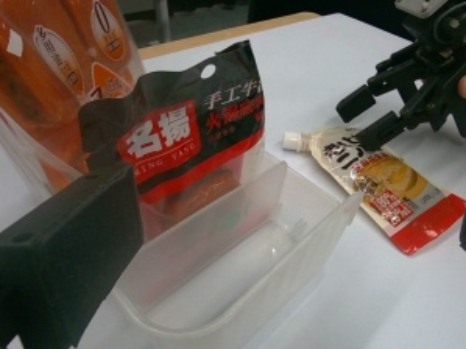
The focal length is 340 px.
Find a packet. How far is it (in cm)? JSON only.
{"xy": [413, 209], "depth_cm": 28.5}
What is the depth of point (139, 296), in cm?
19.5
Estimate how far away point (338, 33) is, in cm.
60.2
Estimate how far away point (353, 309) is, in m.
0.227
